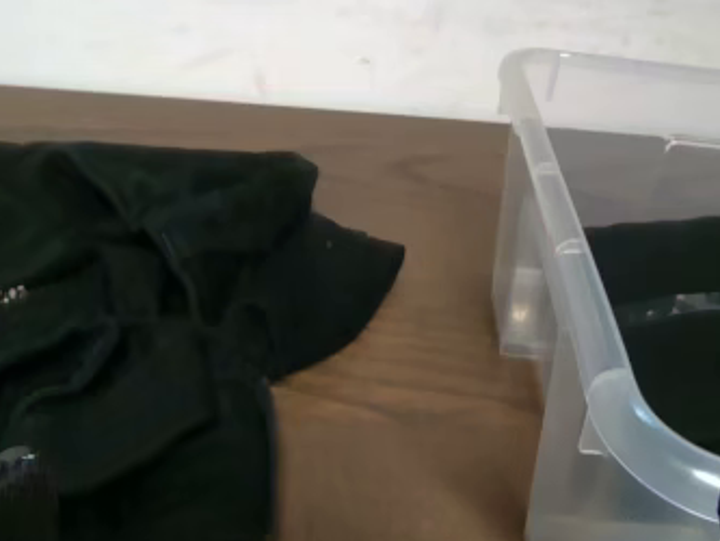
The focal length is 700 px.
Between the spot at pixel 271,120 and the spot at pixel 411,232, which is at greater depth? The spot at pixel 271,120.
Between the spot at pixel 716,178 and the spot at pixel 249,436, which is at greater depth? The spot at pixel 716,178.
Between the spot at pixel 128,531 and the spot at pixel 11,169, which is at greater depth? The spot at pixel 11,169.
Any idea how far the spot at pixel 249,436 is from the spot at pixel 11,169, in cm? 20 centimetres.
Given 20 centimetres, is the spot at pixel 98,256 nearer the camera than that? No.
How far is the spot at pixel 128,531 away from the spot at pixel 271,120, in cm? 41 centimetres.
